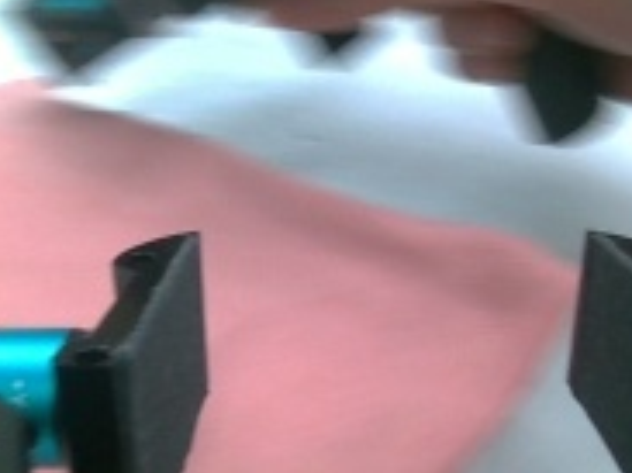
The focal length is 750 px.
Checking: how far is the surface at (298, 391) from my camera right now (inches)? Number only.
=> 6.7
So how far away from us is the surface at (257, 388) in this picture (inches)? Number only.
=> 6.7
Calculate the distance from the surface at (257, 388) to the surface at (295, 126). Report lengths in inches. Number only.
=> 4.2
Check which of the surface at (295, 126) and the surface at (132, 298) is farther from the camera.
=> surface at (295, 126)
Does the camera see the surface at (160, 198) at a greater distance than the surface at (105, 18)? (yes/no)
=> yes
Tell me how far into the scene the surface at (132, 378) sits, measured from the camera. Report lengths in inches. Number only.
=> 2.9
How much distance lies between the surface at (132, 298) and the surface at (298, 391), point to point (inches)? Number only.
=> 3.5
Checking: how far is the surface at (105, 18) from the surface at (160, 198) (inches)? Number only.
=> 2.2
